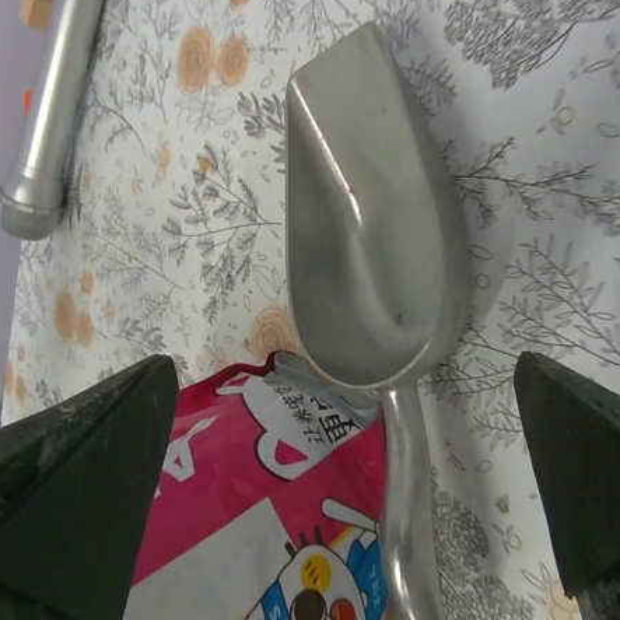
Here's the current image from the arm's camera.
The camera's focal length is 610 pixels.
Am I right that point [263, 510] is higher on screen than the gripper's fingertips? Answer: No.
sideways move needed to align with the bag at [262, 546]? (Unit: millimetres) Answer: For the bag at [262, 546]: 29 millimetres to the left.
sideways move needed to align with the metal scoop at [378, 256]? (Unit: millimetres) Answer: For the metal scoop at [378, 256]: 14 millimetres to the right.
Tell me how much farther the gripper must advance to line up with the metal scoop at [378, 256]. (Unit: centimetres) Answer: Around 10.0 centimetres to go.
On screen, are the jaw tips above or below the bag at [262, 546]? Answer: The jaw tips appear above the bag at [262, 546] in the shot.
